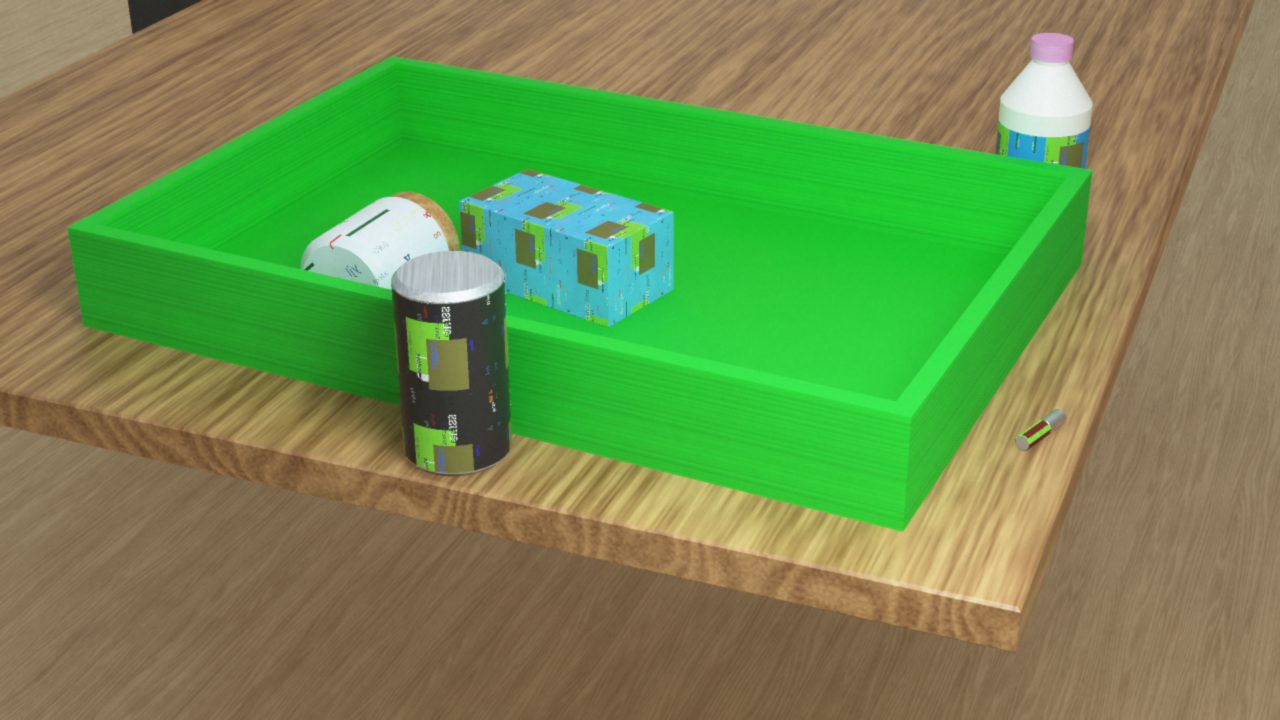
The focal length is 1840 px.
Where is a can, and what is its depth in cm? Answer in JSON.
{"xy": [452, 362], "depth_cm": 106.1}
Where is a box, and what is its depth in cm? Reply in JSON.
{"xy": [572, 245], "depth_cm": 125.8}
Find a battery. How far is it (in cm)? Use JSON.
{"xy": [1040, 429], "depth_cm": 112.8}
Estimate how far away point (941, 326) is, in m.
1.266
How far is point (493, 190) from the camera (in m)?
1.327
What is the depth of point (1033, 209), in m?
1.346
